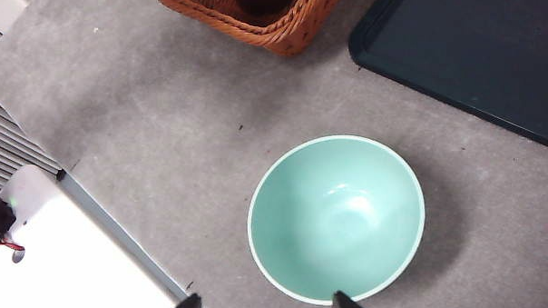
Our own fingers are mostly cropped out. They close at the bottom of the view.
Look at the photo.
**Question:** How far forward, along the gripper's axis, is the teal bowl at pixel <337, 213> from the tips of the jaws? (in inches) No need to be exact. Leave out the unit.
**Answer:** 8

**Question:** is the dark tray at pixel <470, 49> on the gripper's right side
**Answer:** yes

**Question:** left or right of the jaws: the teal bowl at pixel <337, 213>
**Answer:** right

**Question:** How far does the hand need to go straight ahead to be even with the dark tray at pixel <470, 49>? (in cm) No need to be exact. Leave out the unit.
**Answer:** 25

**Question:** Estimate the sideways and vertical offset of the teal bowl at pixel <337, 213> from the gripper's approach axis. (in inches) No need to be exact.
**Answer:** right by 2; down by 2

